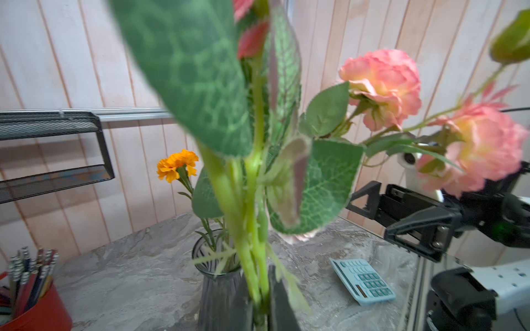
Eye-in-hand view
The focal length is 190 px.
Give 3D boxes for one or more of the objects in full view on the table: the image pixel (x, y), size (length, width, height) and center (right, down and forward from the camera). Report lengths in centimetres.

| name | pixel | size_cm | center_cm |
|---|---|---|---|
| light blue calculator | [363, 282] | [11.3, 10.8, 3.1] | [25.3, 28.8, 49.4] |

